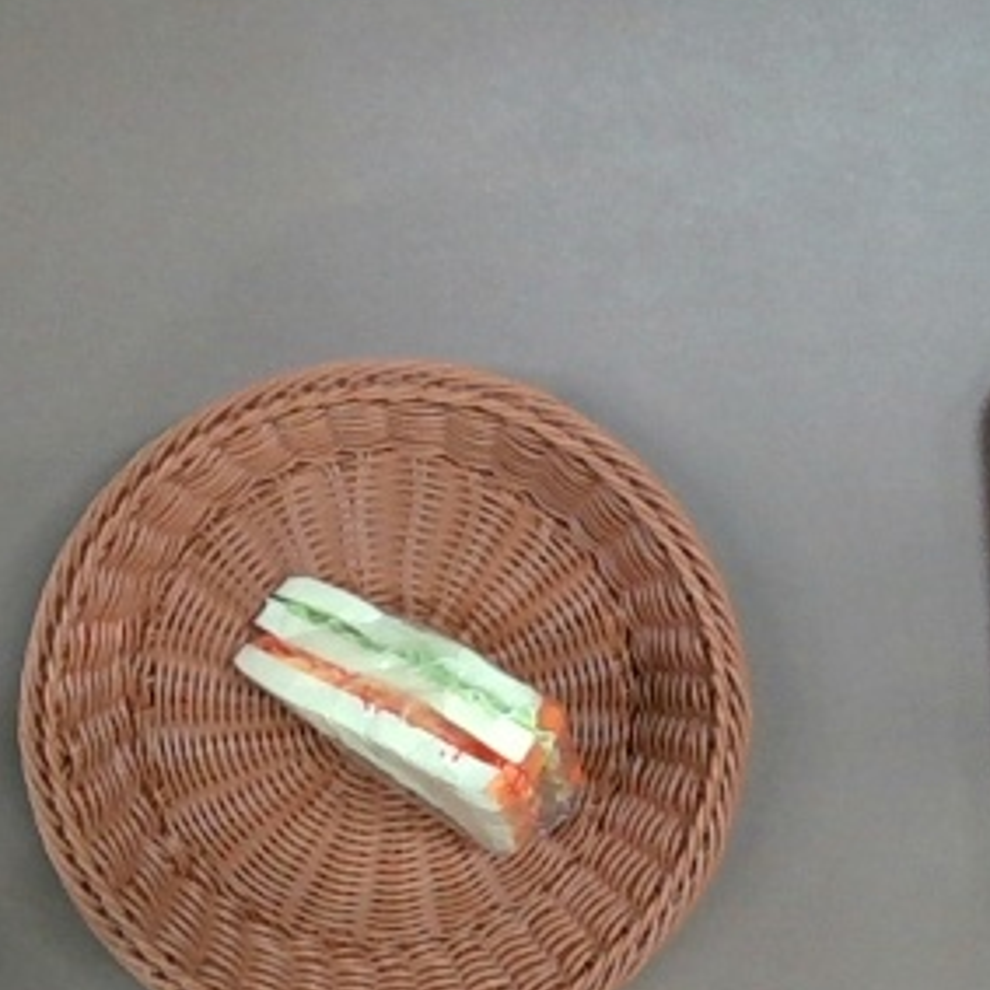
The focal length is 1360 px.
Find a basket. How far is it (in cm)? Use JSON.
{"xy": [155, 837], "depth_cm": 58.9}
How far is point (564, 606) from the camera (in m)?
0.586
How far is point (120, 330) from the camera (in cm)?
57.8
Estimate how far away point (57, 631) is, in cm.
54.3
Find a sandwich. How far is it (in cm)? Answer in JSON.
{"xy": [411, 711], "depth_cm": 50.5}
